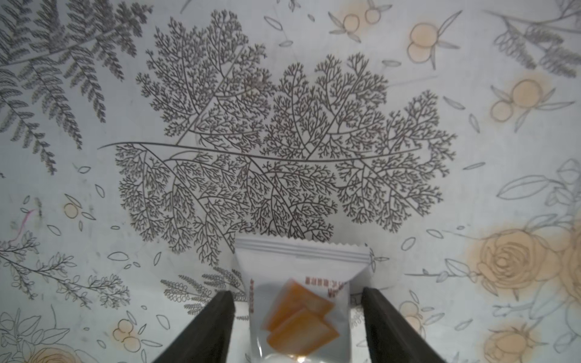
Prompt: Give me the depth of pixel <518, 162>. A rough figure will do.
Response: 8 centimeters

Prompt: I want to know how far pixel <349, 23> is from the camera. A rough figure will do.
Response: 8 centimeters

Prompt: Let me know the depth of pixel <320, 309>. A rough figure will do.
Response: 8 centimeters

